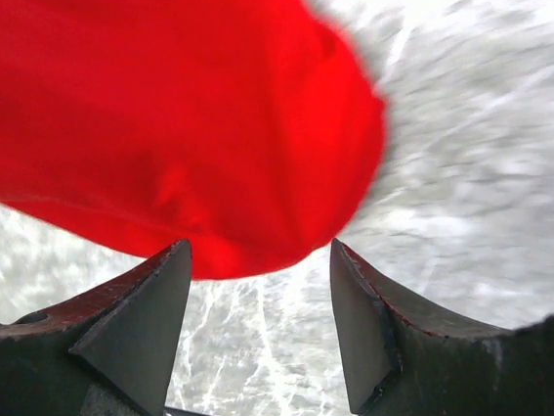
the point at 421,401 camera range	6 centimeters.
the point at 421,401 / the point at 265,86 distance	22 centimeters.
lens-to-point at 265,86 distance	25 centimeters.
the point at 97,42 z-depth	26 centimeters.
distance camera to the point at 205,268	29 centimeters.
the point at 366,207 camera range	26 centimeters.
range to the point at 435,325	7 centimeters.
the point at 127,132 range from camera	27 centimeters.
